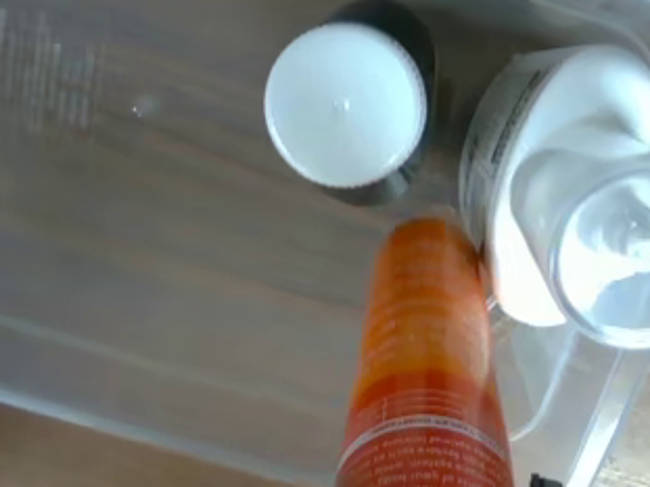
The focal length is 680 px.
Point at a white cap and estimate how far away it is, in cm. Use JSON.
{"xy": [345, 97], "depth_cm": 12.5}
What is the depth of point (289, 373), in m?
0.271
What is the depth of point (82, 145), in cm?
24.9
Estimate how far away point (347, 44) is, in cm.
12.3
